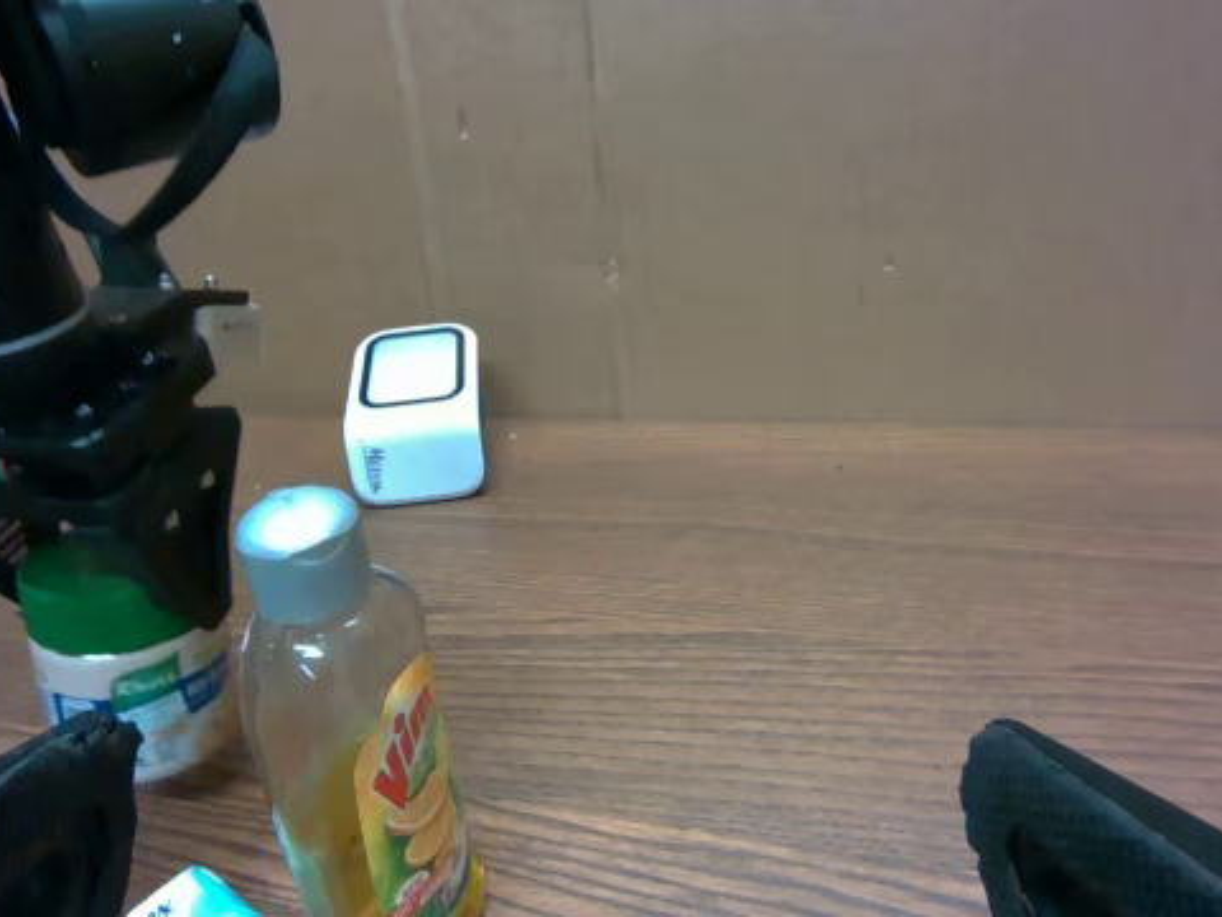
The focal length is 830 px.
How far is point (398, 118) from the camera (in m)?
0.605
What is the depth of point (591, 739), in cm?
34.8
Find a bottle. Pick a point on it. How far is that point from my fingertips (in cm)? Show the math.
Where the fingertips would meet: at (568, 758), depth: about 9.5 cm
Bottle: at (342, 714), depth: about 21.4 cm
Ahead = object depth - fingertip depth = 21.4 - 9.5 = 11.9 cm
Right of the fingertips: about -5.9 cm
Down from the fingertips: about 3.3 cm
Straight-line distance = sqrt(ahead^2 + right^2 + down^2) = sqrt(11.9^2 + (-5.9)^2 + 3.3^2) = 13.7 cm
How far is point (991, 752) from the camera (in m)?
0.090
